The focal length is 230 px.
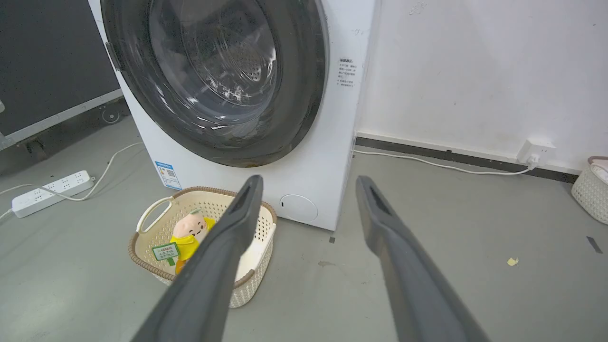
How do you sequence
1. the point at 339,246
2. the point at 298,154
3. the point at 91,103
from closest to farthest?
1. the point at 298,154
2. the point at 339,246
3. the point at 91,103

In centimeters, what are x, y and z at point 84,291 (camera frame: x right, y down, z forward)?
(-54.6, 30.8, 55.3)

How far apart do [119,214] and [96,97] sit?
740mm

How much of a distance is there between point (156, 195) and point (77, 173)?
1.199ft

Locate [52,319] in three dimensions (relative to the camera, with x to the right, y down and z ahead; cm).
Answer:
(-58.3, 35.2, 49.7)

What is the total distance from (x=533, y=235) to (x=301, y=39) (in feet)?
2.995

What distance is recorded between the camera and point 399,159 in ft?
3.366

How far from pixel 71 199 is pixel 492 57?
1540mm

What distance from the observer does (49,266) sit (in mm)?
602

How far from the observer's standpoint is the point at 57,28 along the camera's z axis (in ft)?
2.931

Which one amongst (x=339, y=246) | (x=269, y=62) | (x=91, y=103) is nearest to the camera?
(x=269, y=62)

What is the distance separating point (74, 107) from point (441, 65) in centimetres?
155.4

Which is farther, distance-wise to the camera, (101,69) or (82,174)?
(101,69)

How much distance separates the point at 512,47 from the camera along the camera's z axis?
719 millimetres

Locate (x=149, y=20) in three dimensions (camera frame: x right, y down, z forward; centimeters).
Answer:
(-32.4, -31.5, 47.8)

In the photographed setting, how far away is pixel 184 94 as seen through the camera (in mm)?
570

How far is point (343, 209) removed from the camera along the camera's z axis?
2.581 ft

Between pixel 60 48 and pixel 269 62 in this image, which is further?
pixel 60 48

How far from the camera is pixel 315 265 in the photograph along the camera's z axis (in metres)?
0.631

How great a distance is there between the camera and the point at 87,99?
3.521 feet

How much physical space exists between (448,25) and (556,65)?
0.374m

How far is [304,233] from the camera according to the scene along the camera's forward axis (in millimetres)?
711
